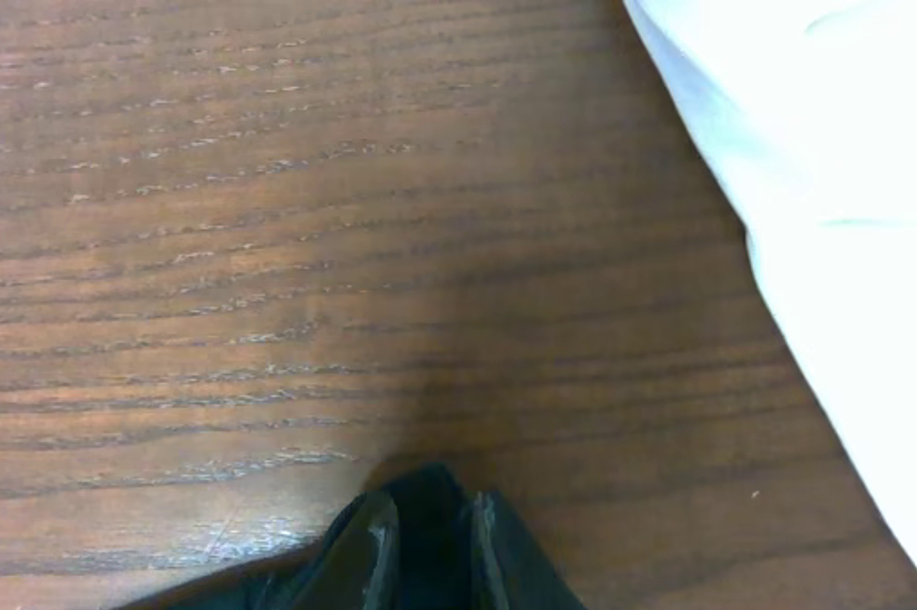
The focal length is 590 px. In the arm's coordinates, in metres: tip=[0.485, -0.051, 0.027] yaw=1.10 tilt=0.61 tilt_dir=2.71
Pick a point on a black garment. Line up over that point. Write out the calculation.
Black garment: pixel (428, 578)
Where the gripper would land: (436, 510)
Gap right in the image ≈ -0.002 m
Gap up in the image ≈ -0.014 m
Image right, in the arm's axes = (cos(yaw), sin(yaw)) = (cos(1.10), sin(1.10)) = (0.454, 0.891)
Image up, in the arm's axes = (-sin(yaw), cos(yaw)) = (-0.891, 0.454)
Move = gap right × image right + gap up × image up = -0.002 × (0.454, 0.891) + (-0.014) × (-0.891, 0.454) = (0.012, -0.008) m
Target = tip + move = (0.485, -0.051) + (0.012, -0.008) = (0.497, -0.059) m
Distance to move = √(0.012² + (-0.008)²) = 0.014 m
Lined up before the move (within 0.02 m)? 0.014 < 0.02, so yes
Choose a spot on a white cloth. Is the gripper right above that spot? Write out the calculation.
White cloth: pixel (845, 96)
Where the gripper would land: (436, 510)
Gap right in the image ≈ 0.086 m
Gap up in the image ≈ 0.085 m
Image right, in the arm's axes = (cos(yaw), sin(yaw)) = (cos(1.10), sin(1.10)) = (0.454, 0.891)
Image up, in the arm's axes = (-sin(yaw), cos(yaw)) = (-0.891, 0.454)
Move = gap right × image right + gap up × image up = 0.086 × (0.454, 0.891) + 0.085 × (-0.891, 0.454) = (-0.037, 0.115) m
Target = tip + move = (0.485, -0.051) + (-0.037, 0.115) = (0.448, 0.064) m
Distance to move = √((-0.037)² + 0.115²) = 0.121 m
Lined up (within 0.02 m)? 0.121 ≥ 0.02, so no
